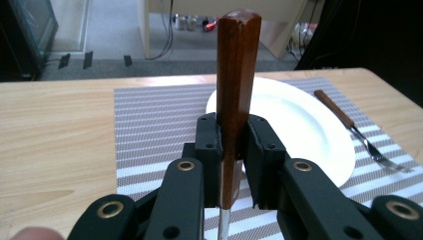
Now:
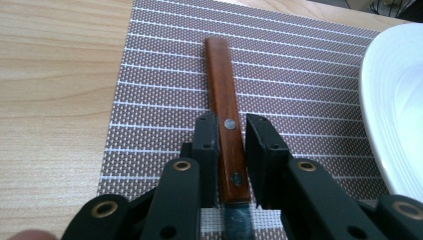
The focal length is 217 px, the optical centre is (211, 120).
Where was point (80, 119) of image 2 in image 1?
[103, 144]
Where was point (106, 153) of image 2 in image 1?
[116, 153]
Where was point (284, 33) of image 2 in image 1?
[187, 93]
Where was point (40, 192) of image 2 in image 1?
[96, 169]
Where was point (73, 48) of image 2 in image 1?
[93, 120]
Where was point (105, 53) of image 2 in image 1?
[106, 119]
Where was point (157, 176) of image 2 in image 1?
[137, 157]
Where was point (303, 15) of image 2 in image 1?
[197, 82]
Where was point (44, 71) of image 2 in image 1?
[84, 131]
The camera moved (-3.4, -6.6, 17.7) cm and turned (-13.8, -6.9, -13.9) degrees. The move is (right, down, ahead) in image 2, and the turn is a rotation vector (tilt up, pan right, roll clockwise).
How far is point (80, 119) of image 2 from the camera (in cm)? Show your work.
Match in image 1: (103, 144)
Lens distortion: small
Without the rotation = (103, 144) rotated by (13.8, 6.9, 13.9) degrees = (136, 69)
Disparity in x = 136 - 80 = 56 px
Pixels from centre = 136 - 211 = -75 px
Depth = (focal length * move right - pixels from centre * move ahead) / disparity = (217 * (-3.4) - (-75) * 17.7) / 56 = (-737.8 - (-1327.5)) / 56 = 589.7 / 56 = 10.5 cm
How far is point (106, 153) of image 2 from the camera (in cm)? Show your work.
Match in image 1: (116, 153)
Lens distortion: small
Without the rotation = (116, 153) rotated by (13.8, 6.9, 13.9) degrees = (147, 81)
Disparity in y = 81 - 153 = -72 px
Pixels from centre = 81 - 120 = -39 px
Depth = (focal length * move down - pixels from centre * move ahead) / disparity = (217 * (-6.6) - (-39) * 17.7) / (-72) = (-1432.2 - (-690.3)) / (-72) = -741.9 / (-72) = 10.3 cm
